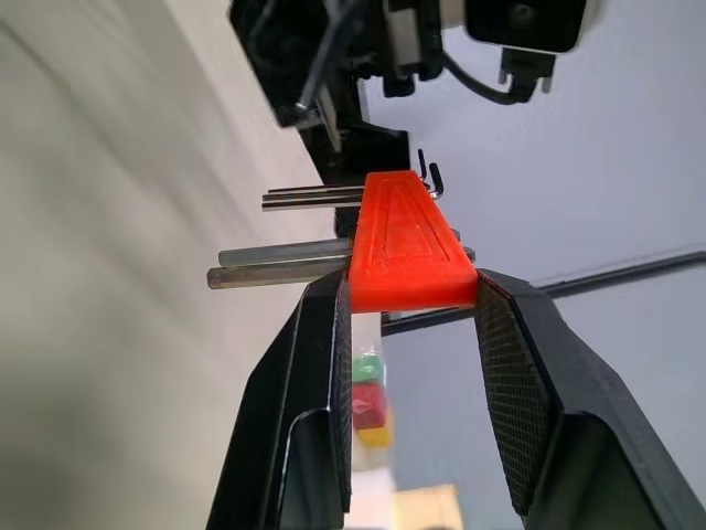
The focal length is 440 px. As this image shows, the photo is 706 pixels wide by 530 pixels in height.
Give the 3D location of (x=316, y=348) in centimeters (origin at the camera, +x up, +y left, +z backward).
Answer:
(-1.3, 0.5, -6.8)

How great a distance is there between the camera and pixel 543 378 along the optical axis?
0.205 ft

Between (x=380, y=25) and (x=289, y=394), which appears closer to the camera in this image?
(x=289, y=394)

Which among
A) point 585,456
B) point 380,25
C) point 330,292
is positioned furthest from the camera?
point 380,25

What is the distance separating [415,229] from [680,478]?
0.071 m

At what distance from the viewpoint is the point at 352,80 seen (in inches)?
6.35

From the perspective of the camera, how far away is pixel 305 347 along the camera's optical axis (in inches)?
2.71

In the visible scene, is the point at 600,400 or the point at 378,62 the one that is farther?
the point at 378,62

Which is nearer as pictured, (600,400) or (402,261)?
(600,400)

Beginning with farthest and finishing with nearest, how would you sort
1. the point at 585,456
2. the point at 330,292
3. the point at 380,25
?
the point at 380,25
the point at 330,292
the point at 585,456

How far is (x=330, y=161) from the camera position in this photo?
0.177m

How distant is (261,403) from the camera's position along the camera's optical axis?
0.204 ft

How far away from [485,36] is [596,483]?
14.9cm

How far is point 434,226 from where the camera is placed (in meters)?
0.110

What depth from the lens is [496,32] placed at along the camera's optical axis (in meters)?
0.153

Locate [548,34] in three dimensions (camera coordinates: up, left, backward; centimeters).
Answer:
(7.8, -6.8, -14.7)

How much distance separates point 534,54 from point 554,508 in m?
0.154

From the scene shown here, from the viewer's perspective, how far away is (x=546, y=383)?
62 millimetres

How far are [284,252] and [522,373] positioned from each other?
6.9 cm

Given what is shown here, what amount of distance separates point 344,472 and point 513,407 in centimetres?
3.0

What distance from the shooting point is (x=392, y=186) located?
0.425 feet

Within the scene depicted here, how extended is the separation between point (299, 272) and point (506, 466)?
0.066 meters

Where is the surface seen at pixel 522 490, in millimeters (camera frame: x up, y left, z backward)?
(-36, -27, -68)
